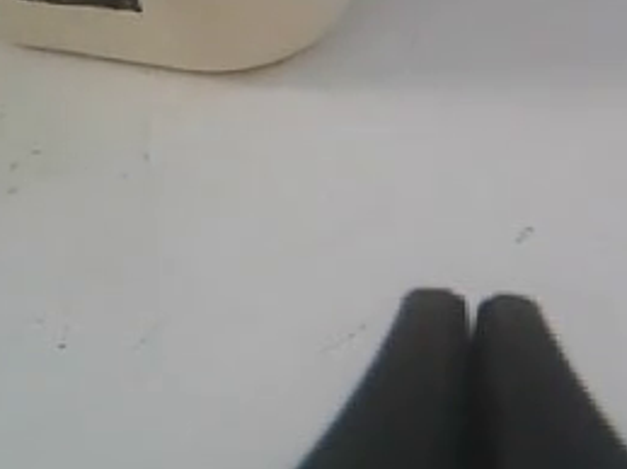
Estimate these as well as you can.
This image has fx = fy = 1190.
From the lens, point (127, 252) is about 354 millimeters away.
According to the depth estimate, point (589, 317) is 312 millimeters from the camera.
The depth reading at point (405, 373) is 99 millimeters.
